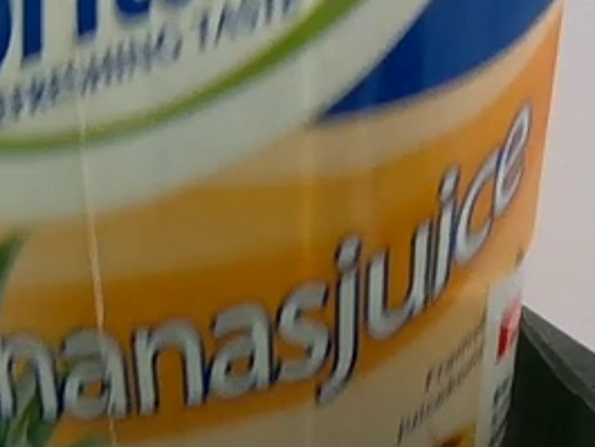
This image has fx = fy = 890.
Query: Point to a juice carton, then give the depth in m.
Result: x=223, y=37, 0.07 m
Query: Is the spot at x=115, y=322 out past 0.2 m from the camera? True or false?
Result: False
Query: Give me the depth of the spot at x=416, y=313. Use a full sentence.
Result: The distance from the camera to the spot at x=416, y=313 comes out to 0.08 m.
